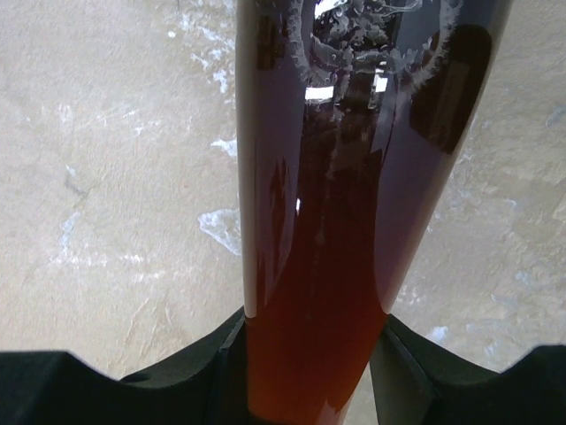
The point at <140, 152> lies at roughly 18.3 cm from the camera.
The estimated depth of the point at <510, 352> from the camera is 18.2 cm.
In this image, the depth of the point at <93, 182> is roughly 18.9 cm.
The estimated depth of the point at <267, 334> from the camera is 11.1 cm.
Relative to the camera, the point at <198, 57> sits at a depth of 17.1 cm.
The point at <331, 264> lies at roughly 10.1 cm from the camera.
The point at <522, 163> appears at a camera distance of 16.3 cm.
